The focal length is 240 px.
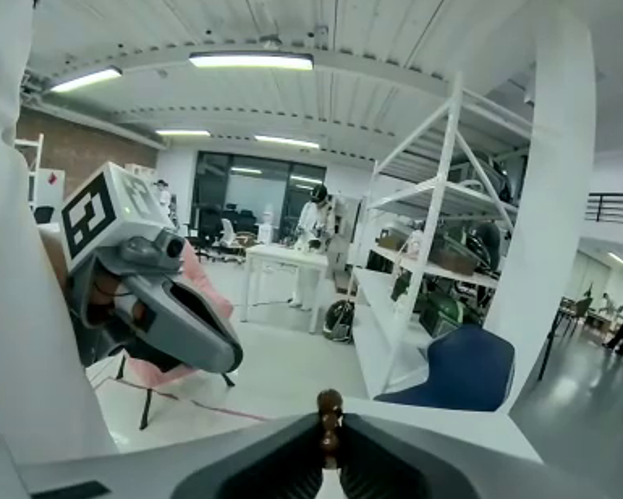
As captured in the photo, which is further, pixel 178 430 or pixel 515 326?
pixel 178 430

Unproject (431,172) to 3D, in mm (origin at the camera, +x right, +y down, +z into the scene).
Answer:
(1200, -830, 2356)

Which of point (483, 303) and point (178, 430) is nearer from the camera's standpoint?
point (178, 430)

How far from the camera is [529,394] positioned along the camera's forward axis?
133.7 centimetres

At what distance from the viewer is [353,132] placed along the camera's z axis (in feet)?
14.34

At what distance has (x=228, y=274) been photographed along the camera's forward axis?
424.6cm

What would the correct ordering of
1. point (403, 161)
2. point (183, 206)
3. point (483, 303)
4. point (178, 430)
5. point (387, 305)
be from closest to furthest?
1. point (178, 430)
2. point (483, 303)
3. point (387, 305)
4. point (403, 161)
5. point (183, 206)

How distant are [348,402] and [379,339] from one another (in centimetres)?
161.9

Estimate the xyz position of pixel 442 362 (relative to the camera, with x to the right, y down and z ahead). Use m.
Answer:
(0.637, 0.530, 0.996)

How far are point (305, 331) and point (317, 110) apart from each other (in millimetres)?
3387

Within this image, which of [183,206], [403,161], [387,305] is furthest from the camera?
[183,206]

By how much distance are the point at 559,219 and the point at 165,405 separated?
229.2cm

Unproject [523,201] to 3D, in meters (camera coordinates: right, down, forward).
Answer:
(1.009, -0.283, 0.956)

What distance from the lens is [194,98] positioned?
391.3 cm

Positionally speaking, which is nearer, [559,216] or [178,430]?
[559,216]

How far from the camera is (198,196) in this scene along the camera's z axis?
5635mm

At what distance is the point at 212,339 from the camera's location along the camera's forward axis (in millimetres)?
169

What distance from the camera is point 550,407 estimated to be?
1.14 metres

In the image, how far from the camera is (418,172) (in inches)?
98.43

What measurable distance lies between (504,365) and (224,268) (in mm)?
4610

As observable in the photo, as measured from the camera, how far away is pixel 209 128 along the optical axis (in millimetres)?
5226

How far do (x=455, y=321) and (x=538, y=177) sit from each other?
33.99 inches

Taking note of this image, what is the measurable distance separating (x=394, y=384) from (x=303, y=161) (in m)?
4.90
